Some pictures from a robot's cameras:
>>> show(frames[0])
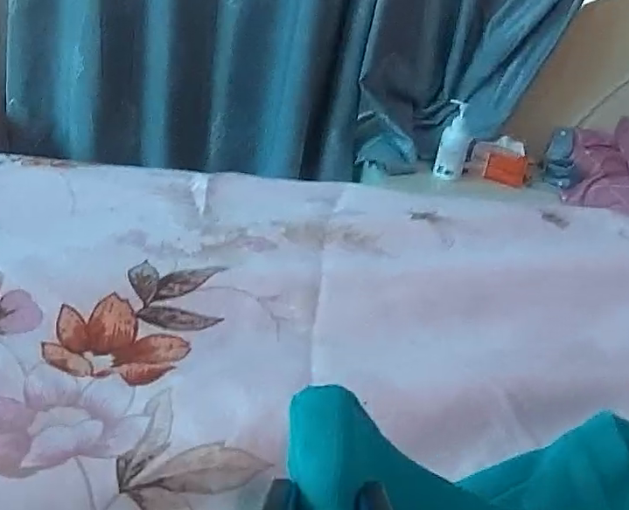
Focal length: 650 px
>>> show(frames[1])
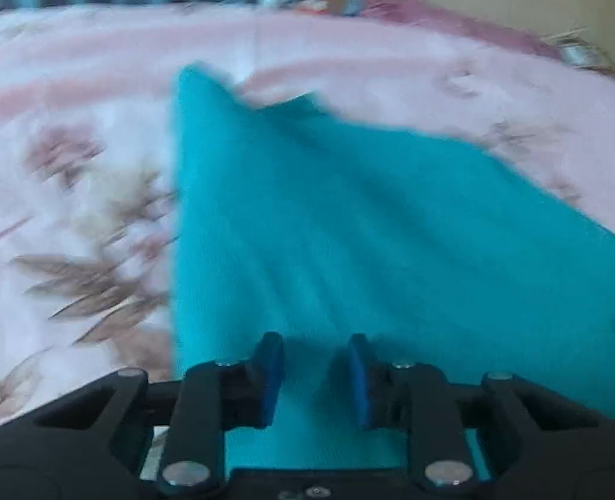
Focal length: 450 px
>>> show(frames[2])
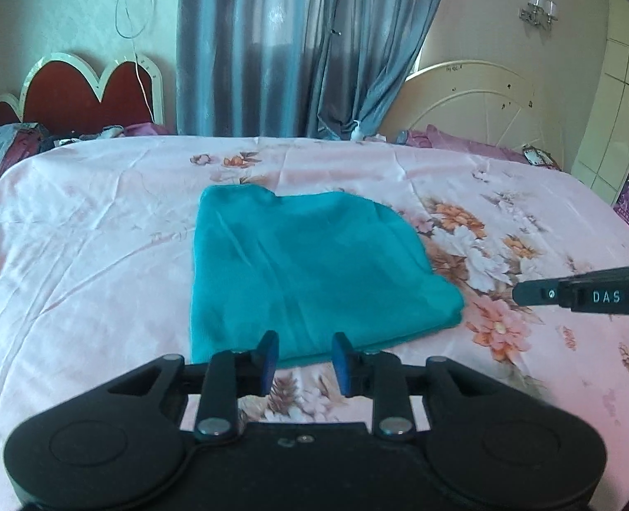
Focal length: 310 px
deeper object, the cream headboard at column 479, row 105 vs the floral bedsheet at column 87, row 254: the cream headboard
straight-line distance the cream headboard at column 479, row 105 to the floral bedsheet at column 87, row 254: 2158 mm
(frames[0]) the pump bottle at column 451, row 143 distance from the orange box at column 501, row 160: 130 mm
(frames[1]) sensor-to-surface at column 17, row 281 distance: 185 mm
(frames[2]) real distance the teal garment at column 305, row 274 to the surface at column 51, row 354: 268 mm
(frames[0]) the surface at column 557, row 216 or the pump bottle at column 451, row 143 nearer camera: the surface at column 557, row 216
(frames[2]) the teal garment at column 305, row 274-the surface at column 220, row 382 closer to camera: the surface at column 220, row 382
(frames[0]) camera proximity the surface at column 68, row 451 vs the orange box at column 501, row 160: the surface at column 68, row 451
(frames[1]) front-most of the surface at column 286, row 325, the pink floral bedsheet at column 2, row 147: the surface at column 286, row 325
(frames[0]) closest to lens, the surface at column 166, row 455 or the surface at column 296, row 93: the surface at column 166, row 455
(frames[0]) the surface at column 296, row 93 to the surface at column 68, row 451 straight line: 1257 mm
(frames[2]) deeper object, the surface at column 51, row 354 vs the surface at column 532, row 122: the surface at column 532, row 122
